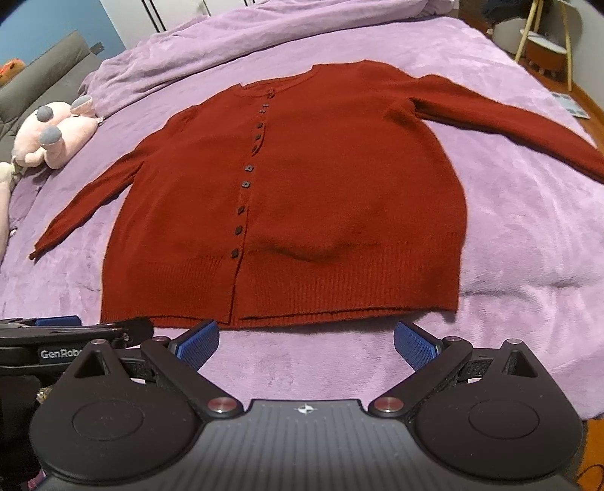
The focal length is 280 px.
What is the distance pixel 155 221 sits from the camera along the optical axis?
0.370m

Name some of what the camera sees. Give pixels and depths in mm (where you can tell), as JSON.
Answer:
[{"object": "bunched purple duvet", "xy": [264, 30], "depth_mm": 662}, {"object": "yellow-legged stand", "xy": [569, 47]}]

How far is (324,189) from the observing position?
320 mm

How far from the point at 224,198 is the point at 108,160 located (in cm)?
51.4

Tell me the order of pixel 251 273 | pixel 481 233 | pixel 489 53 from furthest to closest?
pixel 489 53 → pixel 251 273 → pixel 481 233

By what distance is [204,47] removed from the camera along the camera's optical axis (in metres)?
0.710

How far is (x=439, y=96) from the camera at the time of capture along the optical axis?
14.42 inches

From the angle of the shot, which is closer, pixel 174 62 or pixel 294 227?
pixel 294 227

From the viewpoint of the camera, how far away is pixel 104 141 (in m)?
0.681

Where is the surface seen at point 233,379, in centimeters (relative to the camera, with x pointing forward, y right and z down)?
(25.9, -7.3, 12.8)

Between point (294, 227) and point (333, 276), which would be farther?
point (294, 227)

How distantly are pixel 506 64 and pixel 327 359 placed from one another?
0.740 meters

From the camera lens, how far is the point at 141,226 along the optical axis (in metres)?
0.377

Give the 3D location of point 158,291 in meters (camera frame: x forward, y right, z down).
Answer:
(0.316, -0.184, 0.046)

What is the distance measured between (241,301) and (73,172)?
853 mm

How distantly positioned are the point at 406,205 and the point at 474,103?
26.9cm

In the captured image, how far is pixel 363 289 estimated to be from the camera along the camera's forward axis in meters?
0.253

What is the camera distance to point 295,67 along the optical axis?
564mm
